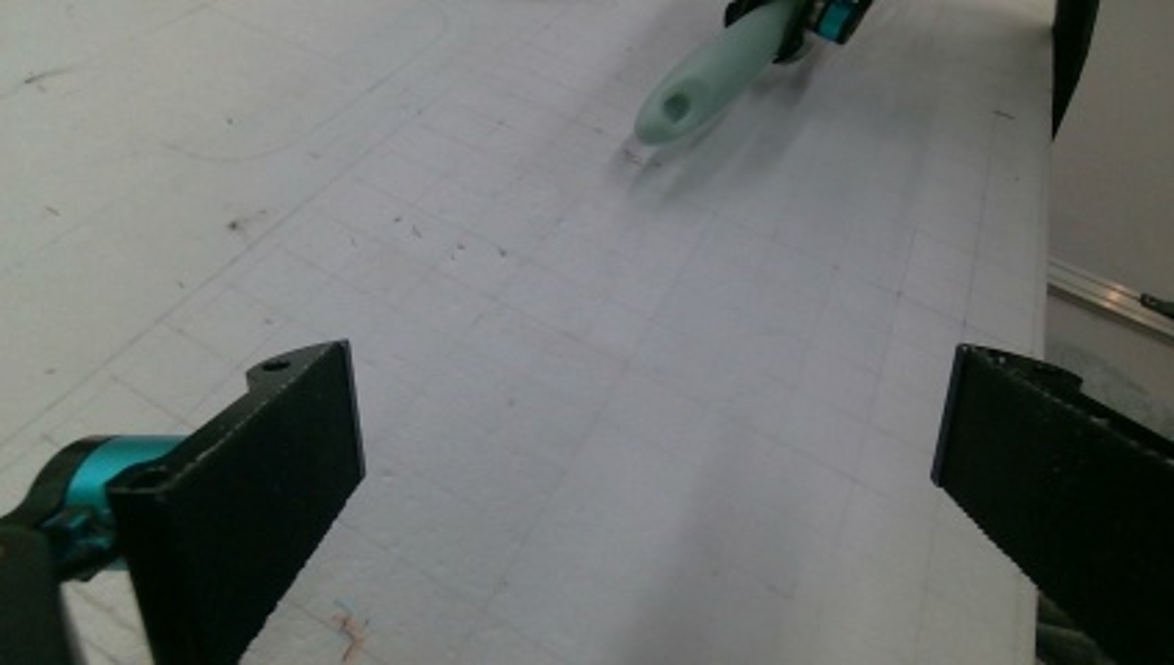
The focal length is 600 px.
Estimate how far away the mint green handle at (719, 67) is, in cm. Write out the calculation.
True size ≈ 2.2 cm
Opposite edges: (701, 48), (738, 89)
Size in pixels = √((738 - 701)² + (89 - 48)²) = 55 px
Distance from the camera = focal length · true size / size in pixels = 600 · 2.2 / 55 = 24.0 cm
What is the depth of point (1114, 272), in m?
1.05
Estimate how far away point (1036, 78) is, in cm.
32.3
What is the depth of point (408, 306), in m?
0.19
